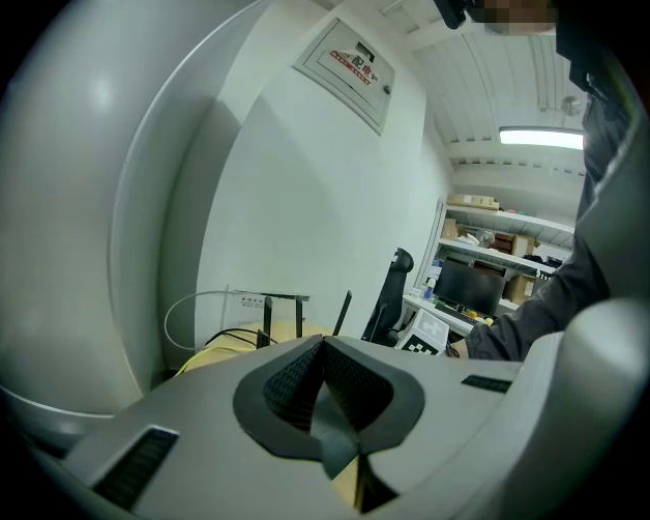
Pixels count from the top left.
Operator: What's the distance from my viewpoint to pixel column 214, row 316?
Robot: 43.9 cm
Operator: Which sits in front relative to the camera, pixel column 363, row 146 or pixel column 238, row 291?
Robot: pixel column 238, row 291
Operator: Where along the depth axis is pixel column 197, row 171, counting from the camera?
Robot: 39.2 cm
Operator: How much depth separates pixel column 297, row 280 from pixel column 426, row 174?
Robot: 78.9 cm
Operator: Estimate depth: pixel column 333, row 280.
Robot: 68.0 cm
